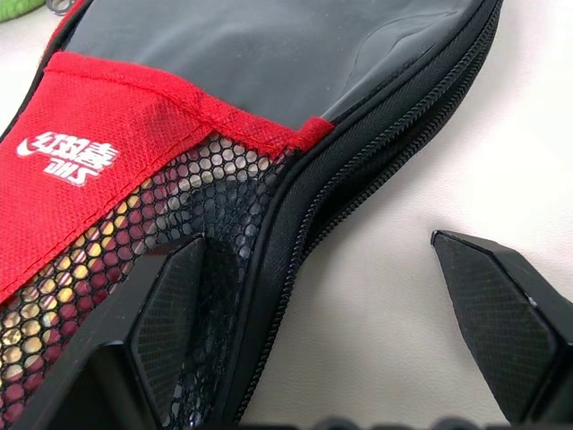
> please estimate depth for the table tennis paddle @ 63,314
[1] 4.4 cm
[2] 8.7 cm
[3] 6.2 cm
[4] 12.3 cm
2
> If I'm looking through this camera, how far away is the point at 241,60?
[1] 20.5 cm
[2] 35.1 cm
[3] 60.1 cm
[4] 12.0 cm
4
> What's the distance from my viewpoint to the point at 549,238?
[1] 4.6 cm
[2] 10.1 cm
2
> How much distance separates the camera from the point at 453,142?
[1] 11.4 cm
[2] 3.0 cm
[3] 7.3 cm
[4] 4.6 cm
1
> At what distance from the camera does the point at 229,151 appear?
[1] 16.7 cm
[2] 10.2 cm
2
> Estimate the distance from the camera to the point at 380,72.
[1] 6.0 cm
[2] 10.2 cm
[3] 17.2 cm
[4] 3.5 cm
2
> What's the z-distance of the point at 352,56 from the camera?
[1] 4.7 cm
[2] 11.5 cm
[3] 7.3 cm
2
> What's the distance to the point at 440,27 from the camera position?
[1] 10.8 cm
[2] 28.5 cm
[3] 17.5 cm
1
